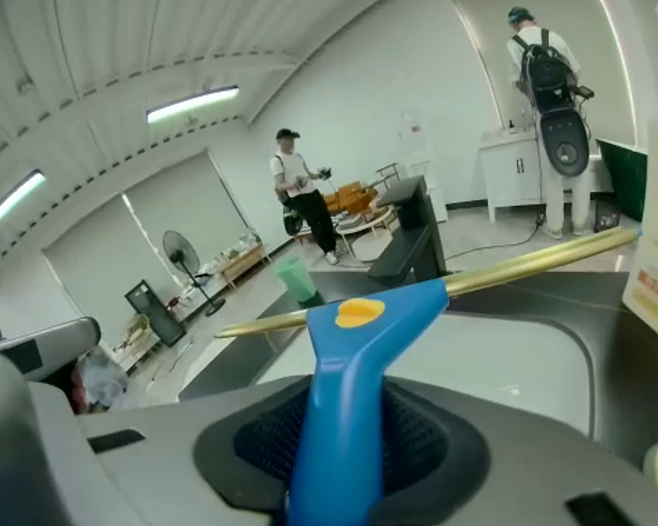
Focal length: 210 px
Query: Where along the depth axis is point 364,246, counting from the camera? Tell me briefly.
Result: Somewhere near 2.25 m.
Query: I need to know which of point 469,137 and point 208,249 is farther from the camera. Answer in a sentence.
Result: My answer is point 208,249.
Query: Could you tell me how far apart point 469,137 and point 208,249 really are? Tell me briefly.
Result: About 4.70 m, straight-line.
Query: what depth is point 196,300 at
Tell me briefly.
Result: Somewhere near 3.70 m.
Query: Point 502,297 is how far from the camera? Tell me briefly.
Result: Roughly 0.27 m.
